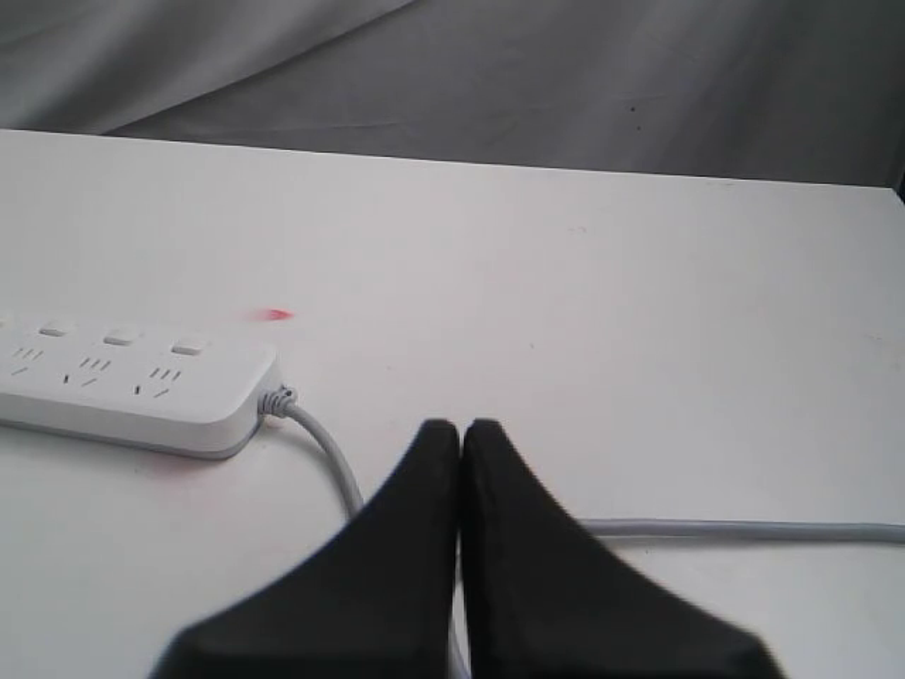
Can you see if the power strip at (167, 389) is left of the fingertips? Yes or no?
yes
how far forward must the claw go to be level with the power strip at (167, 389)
Roughly 0.218m ahead of the tips.
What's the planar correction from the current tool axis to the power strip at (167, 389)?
Go 0.142m left and 0.087m down.
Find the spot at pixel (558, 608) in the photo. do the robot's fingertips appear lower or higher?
The robot's fingertips are higher in the photo.
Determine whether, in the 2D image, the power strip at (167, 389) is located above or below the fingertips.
In the 2D image, the power strip at (167, 389) is above the fingertips.
